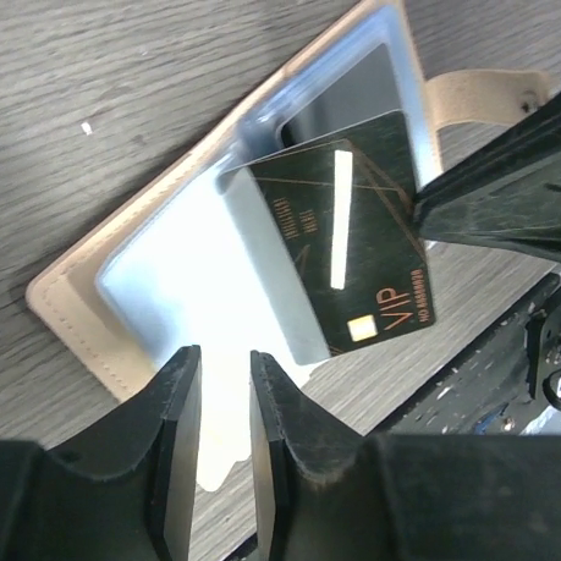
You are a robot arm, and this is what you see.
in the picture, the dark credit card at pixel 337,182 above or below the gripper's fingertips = above
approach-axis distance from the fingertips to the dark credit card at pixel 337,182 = 3.8 centimeters
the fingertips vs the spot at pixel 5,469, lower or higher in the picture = higher
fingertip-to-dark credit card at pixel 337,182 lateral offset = right 3.3 centimeters
